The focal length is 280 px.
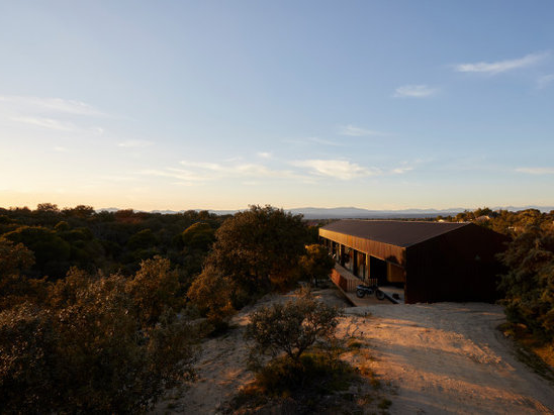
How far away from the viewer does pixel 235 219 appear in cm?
2548

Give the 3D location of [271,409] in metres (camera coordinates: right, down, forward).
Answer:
(-0.15, 5.93, 8.31)

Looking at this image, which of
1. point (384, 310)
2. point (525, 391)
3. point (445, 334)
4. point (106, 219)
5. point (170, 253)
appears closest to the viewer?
point (525, 391)

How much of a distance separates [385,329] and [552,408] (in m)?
6.42

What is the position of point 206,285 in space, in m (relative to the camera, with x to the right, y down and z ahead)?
(-4.13, 4.64, 16.93)

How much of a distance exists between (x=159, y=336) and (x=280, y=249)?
17372mm

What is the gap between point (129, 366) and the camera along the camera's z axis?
21.6 feet

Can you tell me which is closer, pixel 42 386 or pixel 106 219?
pixel 42 386

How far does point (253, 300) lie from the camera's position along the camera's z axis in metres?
24.8

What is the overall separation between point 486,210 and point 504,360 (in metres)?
64.9

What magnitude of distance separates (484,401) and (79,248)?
35.2 metres

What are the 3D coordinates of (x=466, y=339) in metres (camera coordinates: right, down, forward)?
(8.36, 5.87, 12.31)

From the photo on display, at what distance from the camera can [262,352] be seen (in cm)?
878

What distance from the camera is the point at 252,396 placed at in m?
9.38

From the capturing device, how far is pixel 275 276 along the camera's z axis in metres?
25.8

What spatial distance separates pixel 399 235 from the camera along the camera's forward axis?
862 inches

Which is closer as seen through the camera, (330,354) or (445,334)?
(330,354)

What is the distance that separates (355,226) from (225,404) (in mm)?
28069

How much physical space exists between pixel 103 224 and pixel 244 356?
4612 centimetres

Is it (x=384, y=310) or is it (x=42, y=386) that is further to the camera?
(x=384, y=310)

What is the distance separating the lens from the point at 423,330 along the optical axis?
525 inches

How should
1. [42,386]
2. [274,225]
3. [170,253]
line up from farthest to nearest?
[170,253] → [274,225] → [42,386]

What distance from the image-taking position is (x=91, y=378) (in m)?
6.19
